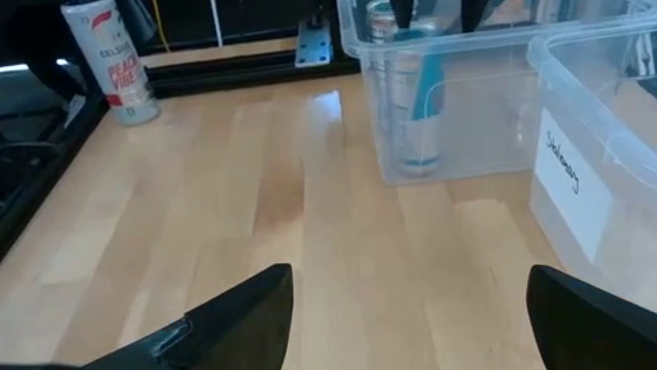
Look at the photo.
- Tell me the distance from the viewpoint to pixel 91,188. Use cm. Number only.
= 50.5
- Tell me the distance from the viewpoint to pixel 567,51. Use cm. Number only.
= 31.7
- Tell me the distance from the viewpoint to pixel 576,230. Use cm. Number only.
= 29.8
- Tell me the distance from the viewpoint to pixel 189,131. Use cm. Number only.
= 57.6
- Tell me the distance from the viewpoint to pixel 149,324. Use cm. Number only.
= 34.4
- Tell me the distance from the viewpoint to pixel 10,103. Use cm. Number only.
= 289.8
